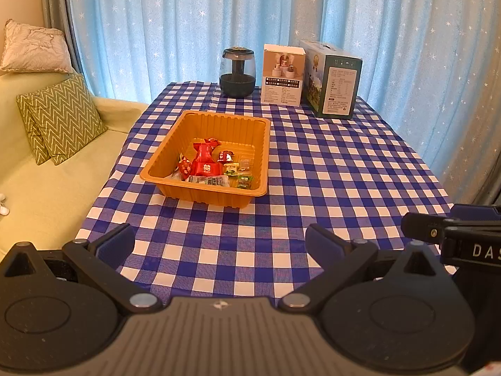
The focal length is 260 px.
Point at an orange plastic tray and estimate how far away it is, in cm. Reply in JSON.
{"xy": [227, 121], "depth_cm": 62.0}
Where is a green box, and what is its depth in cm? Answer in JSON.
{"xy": [334, 81], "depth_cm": 69.1}
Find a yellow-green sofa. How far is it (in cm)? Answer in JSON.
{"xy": [0, 158], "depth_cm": 93.2}
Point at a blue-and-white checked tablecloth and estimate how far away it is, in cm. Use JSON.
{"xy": [332, 186], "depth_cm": 51.0}
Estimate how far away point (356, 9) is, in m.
0.77
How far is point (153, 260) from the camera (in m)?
0.36
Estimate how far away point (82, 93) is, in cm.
122.4
